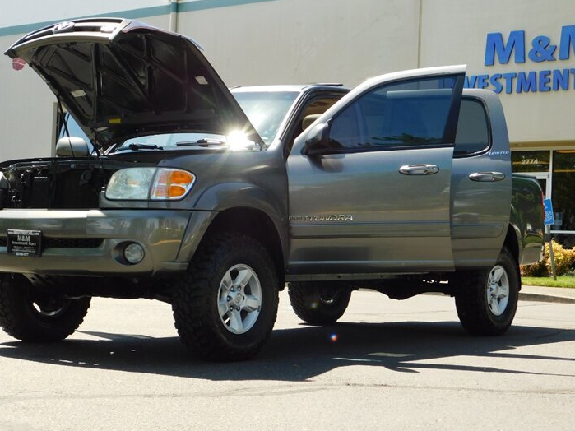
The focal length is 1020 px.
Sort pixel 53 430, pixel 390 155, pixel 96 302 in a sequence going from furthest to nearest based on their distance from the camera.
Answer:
1. pixel 96 302
2. pixel 390 155
3. pixel 53 430

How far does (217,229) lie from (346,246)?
1.16 m

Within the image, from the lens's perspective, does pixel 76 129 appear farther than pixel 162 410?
Yes

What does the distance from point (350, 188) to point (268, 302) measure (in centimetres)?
115

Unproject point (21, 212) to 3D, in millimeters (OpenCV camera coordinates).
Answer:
(-1809, -20, 6912)

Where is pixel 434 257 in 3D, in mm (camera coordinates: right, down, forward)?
(1167, 336, 8094)

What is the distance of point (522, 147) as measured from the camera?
79.0 ft

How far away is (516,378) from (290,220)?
1.93 metres

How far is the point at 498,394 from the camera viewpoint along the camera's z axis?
600 cm

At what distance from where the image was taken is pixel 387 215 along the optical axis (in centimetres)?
779

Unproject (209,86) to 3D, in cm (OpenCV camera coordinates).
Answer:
(-55, -90, 715)

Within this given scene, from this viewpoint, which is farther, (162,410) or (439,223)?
(439,223)

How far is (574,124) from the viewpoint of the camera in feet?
74.7

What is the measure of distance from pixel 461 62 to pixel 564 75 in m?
2.44

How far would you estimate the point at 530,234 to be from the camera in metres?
9.79

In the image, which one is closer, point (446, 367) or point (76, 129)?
point (446, 367)

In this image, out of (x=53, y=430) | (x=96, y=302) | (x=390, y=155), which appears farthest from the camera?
(x=96, y=302)

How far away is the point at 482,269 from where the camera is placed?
28.7 feet

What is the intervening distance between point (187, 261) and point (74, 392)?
128 cm

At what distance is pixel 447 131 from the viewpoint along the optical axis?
26.5ft

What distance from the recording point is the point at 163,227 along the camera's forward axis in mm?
6457

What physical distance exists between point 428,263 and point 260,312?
5.72 feet

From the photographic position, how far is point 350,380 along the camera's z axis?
633 cm
